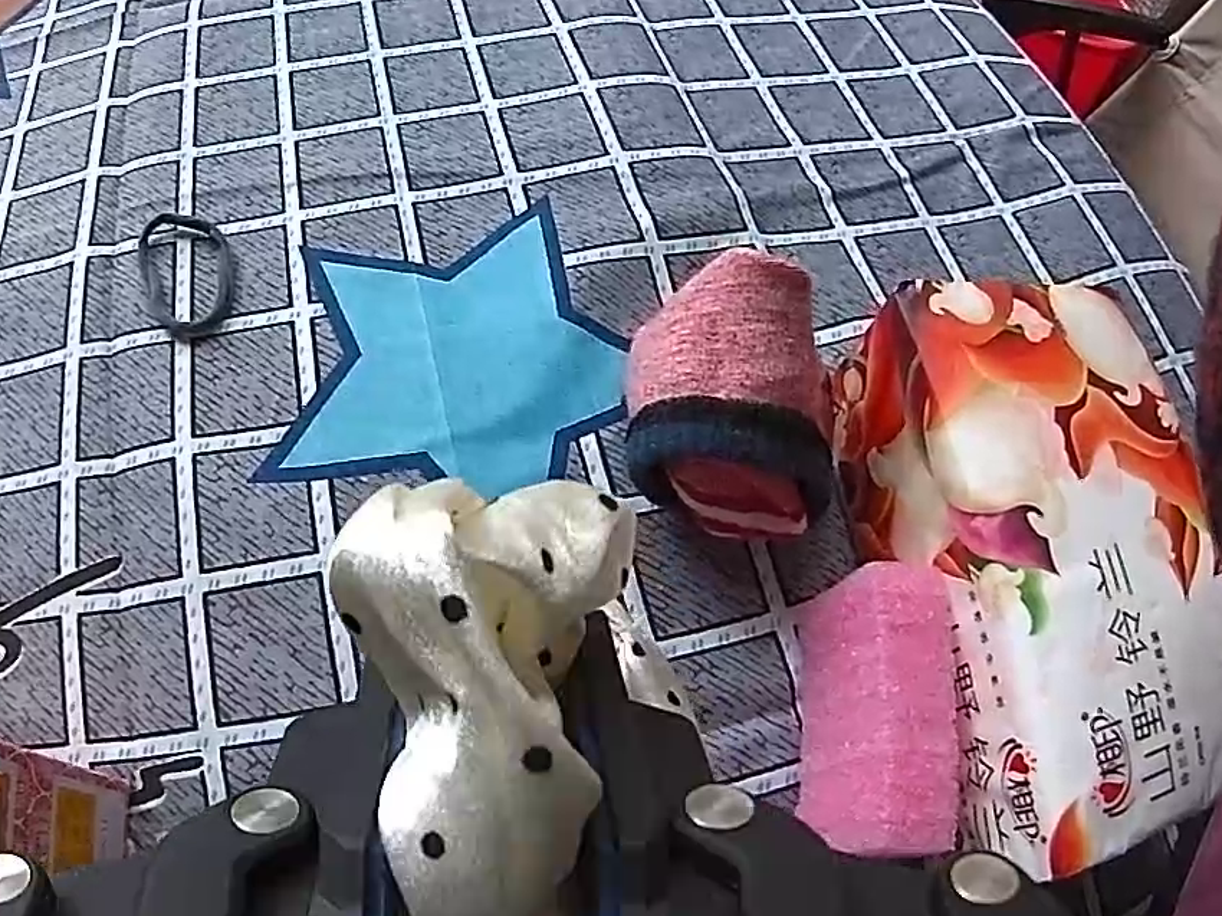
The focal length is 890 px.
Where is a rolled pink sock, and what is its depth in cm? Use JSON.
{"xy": [732, 396], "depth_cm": 20.8}
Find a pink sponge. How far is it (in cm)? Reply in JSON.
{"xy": [883, 719], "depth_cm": 17.5}
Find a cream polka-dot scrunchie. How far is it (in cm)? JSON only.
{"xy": [488, 705], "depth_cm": 8.1}
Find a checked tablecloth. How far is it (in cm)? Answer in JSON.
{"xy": [452, 43], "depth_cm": 34.8}
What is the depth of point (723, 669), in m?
0.224
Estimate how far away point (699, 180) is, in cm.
30.3
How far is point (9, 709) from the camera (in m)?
0.212
